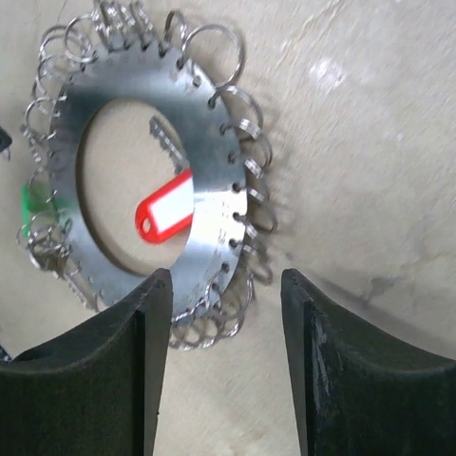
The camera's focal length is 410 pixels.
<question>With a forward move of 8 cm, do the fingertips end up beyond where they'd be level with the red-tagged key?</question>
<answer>Yes.</answer>
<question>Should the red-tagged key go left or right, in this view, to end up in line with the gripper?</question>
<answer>right</answer>
